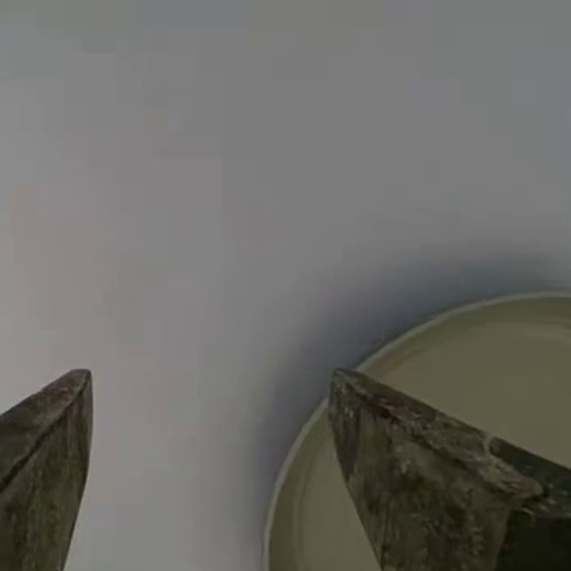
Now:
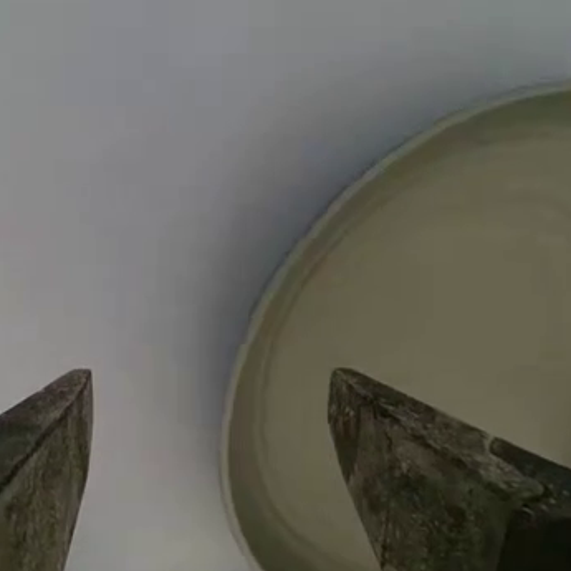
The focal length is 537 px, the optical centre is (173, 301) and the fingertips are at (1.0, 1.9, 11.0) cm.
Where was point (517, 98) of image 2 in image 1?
[517, 298]
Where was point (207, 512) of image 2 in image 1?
out of view
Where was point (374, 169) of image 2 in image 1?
[402, 337]
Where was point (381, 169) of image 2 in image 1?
[408, 337]
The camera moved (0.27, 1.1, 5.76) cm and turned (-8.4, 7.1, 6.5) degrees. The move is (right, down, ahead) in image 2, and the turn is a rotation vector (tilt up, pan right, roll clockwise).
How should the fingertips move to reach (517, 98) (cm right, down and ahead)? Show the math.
Match in image 1: (517, 298)
Lens distortion: small
With the camera's turn undone = (517, 298) rotated by (8.4, -7.1, -6.5) degrees = (428, 188)
Shift in y = 188 - 98 = 90 px
Pixels from centre = 188 - 301 = -113 px
Depth = (focal length * move down - pixels from centre * move ahead) / shift = (537 * 1.1 - (-113) * 5.76) / 90 = (590.7 - (-650.88)) / 90 = 1241.58 / 90 = 13.8 cm
Right of the camera: about 9.0 cm
Down from the camera: about -5.3 cm
From the fingertips = (right, down, depth) - fingertips = (9.0, -5.3, 13.8) - (1.0, 1.9, 11.0) = (8.0, -7.2, 2.8) cm
If I closed now, would that point be between the fingertips? no
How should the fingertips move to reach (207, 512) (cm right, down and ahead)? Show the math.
Match in image 1: out of view, so can't triangulate
Depth: about 18.6 cm
Right of the camera = (x - centre x) * depth / focal length = (207 - 173) * 18.6 / 537 = 1.2 cm
Down from the camera = (y - centre y) * depth / focal length = (512 - 301) * 18.6 / 537 = 7.3 cm
From the fingertips = (right, down, depth) - fingertips = (1.2, 7.3, 18.6) - (1.0, 1.9, 11.0) = (0.2, 5.4, 7.6) cm
If I closed now, would that point be between the fingertips? no
